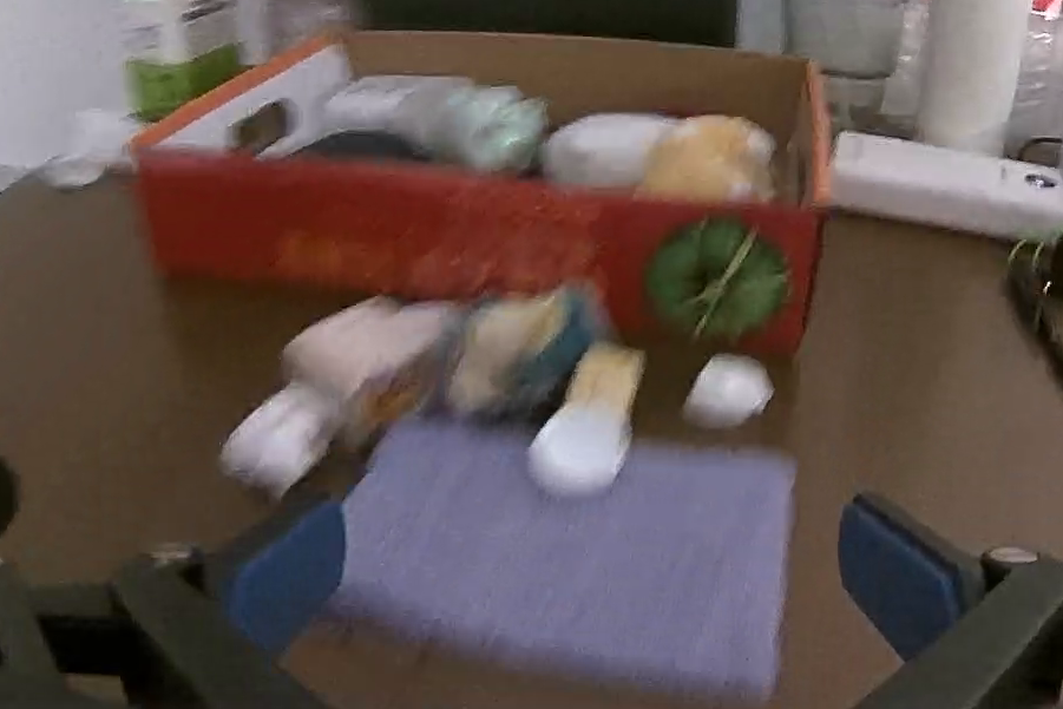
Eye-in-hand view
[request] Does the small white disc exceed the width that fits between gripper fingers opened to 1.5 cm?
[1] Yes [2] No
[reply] [1] Yes
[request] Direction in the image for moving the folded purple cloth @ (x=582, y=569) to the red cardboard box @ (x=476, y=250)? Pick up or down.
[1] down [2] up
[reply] [2] up
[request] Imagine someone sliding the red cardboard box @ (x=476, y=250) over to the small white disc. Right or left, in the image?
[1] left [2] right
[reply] [2] right
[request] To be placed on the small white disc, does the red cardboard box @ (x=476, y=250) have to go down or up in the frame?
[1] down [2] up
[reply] [1] down
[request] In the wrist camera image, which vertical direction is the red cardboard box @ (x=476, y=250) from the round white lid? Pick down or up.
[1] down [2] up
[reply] [2] up
